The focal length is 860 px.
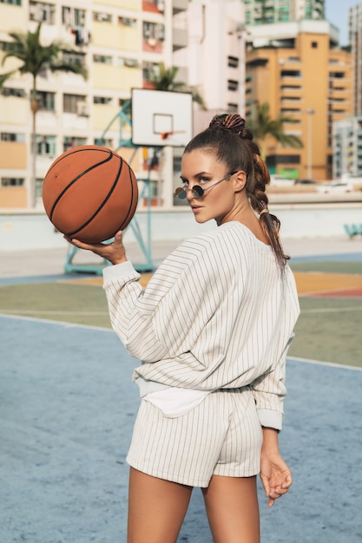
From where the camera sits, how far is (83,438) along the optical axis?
565cm

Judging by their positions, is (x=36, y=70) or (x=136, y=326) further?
(x=36, y=70)

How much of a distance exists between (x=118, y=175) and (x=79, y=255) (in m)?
23.5

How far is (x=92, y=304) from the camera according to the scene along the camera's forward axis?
13.7 meters

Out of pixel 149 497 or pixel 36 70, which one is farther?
pixel 36 70

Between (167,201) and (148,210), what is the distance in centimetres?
4128

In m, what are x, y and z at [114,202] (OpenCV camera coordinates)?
(-0.21, -0.22, 2.75)

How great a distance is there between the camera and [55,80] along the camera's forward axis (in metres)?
58.8

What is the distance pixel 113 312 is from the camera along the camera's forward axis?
8.03ft

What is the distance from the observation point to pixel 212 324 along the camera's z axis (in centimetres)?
239

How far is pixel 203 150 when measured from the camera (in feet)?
8.36

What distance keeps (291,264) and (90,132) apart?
1617 inches

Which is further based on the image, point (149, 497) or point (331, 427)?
point (331, 427)

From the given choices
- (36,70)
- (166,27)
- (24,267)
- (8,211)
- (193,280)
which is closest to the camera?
(193,280)

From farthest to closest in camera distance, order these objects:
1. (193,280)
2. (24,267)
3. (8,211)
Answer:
(8,211)
(24,267)
(193,280)

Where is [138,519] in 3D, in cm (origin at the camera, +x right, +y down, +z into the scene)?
(-12, 69, 242)

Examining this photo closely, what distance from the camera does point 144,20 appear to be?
6384cm

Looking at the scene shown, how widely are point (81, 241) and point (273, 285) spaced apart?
1.95ft

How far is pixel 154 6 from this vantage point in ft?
212

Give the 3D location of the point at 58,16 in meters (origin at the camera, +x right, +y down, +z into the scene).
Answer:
(-8.36, -17.46, 59.06)

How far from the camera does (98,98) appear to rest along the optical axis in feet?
203

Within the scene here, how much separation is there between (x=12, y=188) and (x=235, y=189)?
54409 mm

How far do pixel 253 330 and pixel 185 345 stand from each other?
222mm
